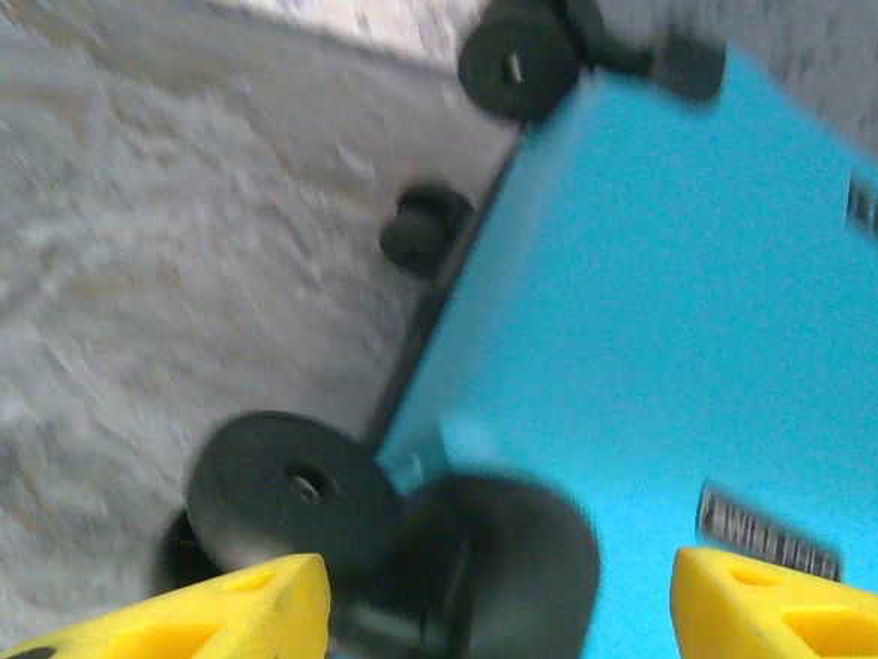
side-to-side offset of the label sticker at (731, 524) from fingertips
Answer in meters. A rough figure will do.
I'd say 0.07 meters right.
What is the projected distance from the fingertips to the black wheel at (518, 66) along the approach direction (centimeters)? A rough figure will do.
Around 22 centimeters forward.
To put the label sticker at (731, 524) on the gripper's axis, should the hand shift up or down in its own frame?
Move the gripper down.
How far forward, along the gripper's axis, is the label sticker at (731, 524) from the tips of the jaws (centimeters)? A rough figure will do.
7 centimeters from the fingertips.
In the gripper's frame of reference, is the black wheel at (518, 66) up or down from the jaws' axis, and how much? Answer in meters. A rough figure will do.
Move 0.08 meters up.
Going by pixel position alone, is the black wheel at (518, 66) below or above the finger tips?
The black wheel at (518, 66) appears above the finger tips in the photo.
